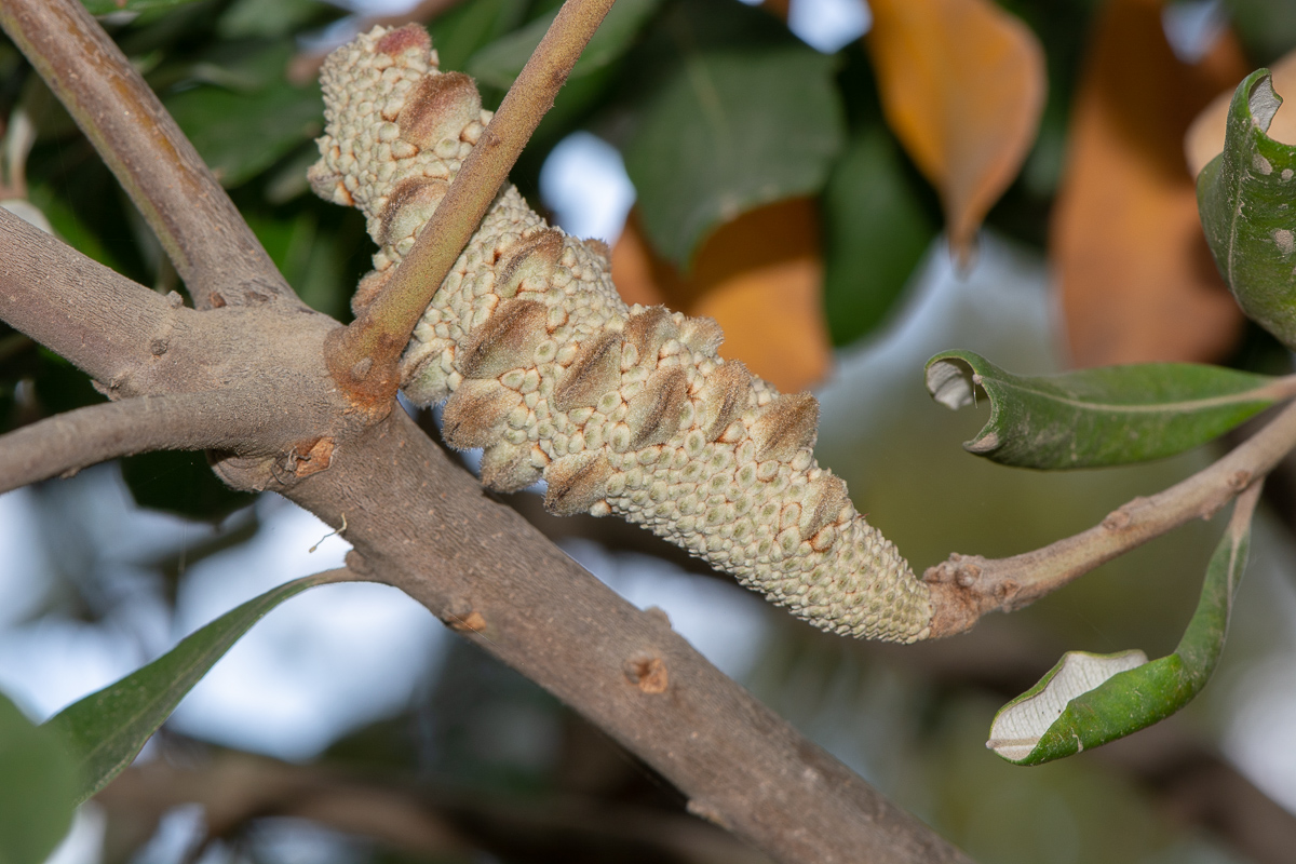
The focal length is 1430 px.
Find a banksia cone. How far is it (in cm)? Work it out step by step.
Location: (595, 367)
Opposite edges: (325, 108), (906, 642)
Size in the image = sqrt((906 - 325)**2 + (642 - 108)**2) = 789 px
Actual size ~ 10.2 cm
Depth = focal length * actual size / size in the image = 1430 * 10.2 / 789 = 18.5 cm
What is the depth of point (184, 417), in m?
0.162
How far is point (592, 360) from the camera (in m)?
0.179
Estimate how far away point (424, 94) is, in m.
0.185
